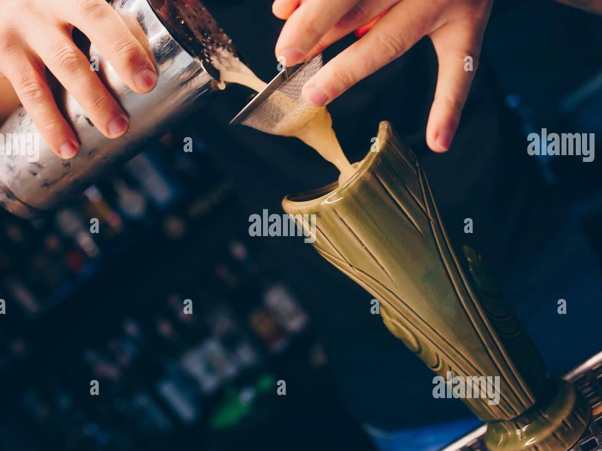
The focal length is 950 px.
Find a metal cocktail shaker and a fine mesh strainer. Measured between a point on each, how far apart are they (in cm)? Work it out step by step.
Metal cocktail shaker: pixel (149, 111), depth ≈ 55.5 cm
Fine mesh strainer: pixel (281, 102), depth ≈ 51.7 cm
Gap across the image ≈ 7.8 cm
Depth gap = 55.5 - 51.7 = 3.8 cm
Total distance = √(gap across the image² + depth gap²) = √(7.8² + 3.8²) = 8.7 cm
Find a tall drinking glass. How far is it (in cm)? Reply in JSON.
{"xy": [443, 301], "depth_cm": 52.0}
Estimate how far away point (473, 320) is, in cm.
52.5
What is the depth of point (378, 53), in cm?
53.6
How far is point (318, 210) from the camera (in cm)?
50.4
